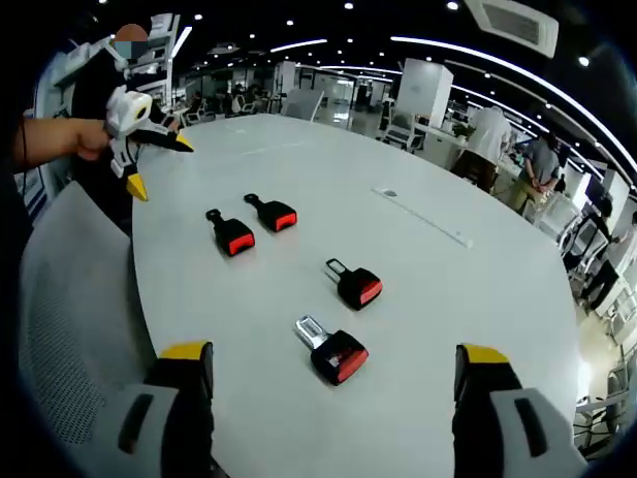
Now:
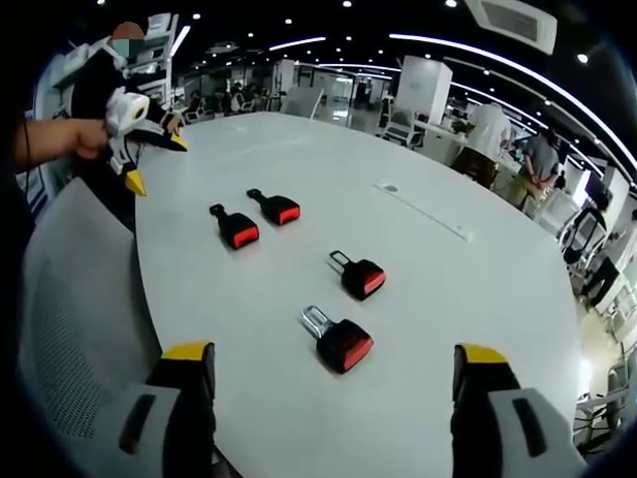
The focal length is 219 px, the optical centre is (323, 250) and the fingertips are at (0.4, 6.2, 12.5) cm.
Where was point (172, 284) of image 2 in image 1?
[168, 290]
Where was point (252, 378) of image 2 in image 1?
[246, 387]
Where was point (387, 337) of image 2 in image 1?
[383, 346]
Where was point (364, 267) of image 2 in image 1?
[361, 276]
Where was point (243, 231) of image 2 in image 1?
[238, 238]
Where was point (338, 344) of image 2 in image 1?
[332, 356]
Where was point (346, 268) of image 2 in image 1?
[342, 277]
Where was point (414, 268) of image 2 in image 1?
[412, 276]
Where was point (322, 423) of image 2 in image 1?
[316, 434]
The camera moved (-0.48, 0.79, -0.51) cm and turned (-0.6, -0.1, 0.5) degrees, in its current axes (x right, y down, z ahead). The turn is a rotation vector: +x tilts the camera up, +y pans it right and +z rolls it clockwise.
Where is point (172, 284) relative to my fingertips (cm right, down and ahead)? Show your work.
Match in image 1: (168, 290)
Lens distortion: too large to triangulate
Estimated depth ≈ 26.3 cm
Right of the camera ≈ -22.1 cm
Down from the camera ≈ 5.1 cm
Offset = (right, down, depth) - fingertips = (-22.1, 5.1, 26.3) - (0.4, 6.2, 12.5) = (-22.5, -1.1, 13.8) cm
If I closed now, would that point be between the fingertips? no
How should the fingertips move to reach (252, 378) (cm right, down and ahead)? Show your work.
Match in image 1: (246, 387)
Lens distortion: too large to triangulate
Estimated depth ≈ 19.4 cm
Right of the camera ≈ -7.5 cm
Down from the camera ≈ 13.6 cm
Offset = (right, down, depth) - fingertips = (-7.5, 13.6, 19.4) - (0.4, 6.2, 12.5) = (-7.9, 7.4, 6.9) cm
If I closed now, would that point be between the fingertips? no
